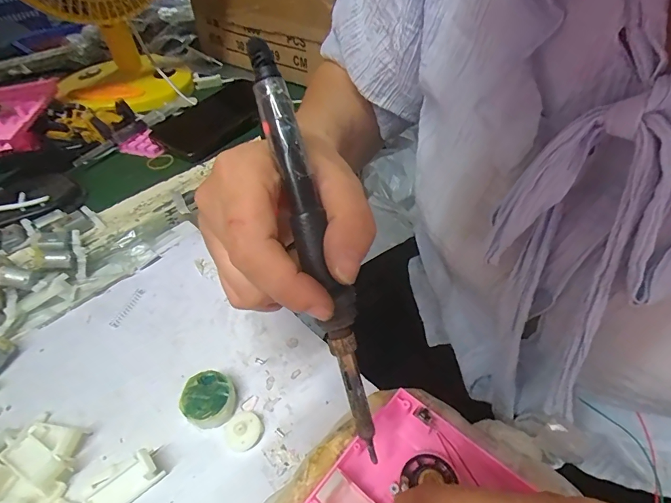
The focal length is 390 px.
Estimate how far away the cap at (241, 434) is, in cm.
24.9
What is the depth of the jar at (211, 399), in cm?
25.7
